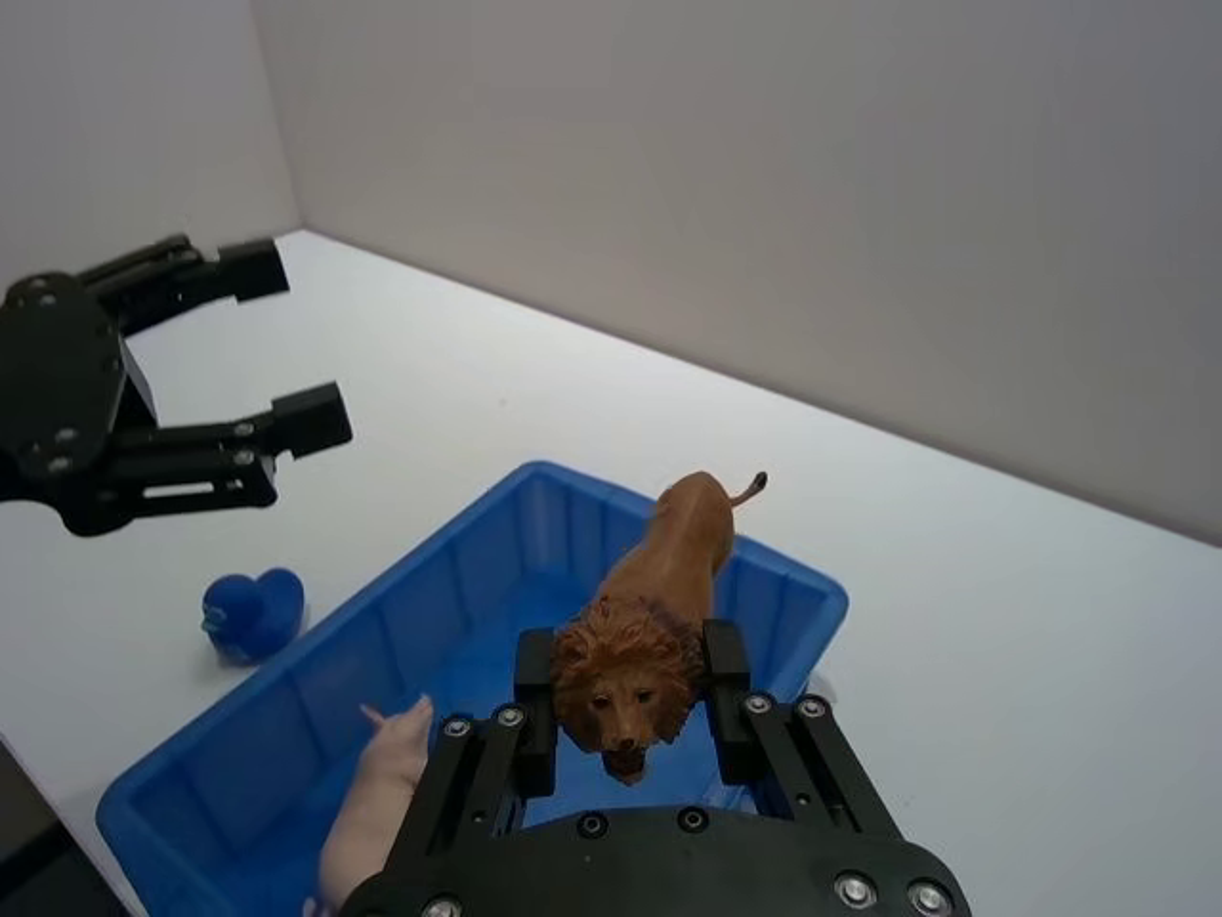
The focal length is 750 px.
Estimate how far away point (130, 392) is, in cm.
20.5
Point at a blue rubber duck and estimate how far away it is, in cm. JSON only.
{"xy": [254, 612], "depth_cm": 36.8}
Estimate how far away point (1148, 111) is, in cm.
38.4
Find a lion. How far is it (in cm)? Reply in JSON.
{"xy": [663, 579], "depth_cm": 17.7}
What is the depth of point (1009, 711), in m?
0.360
